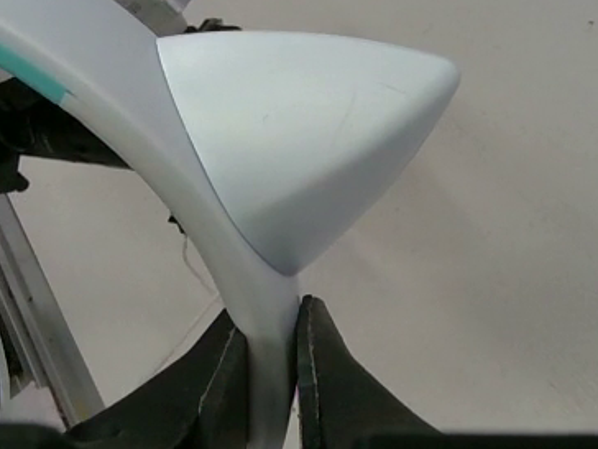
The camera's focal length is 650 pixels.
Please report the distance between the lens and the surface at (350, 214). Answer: 12.0 centimeters
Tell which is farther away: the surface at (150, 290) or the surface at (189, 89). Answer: the surface at (150, 290)
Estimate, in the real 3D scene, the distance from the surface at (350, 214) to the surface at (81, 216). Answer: 59.7 centimeters
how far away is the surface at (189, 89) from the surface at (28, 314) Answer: 59.3 centimeters
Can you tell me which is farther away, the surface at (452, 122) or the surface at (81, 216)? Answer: the surface at (81, 216)
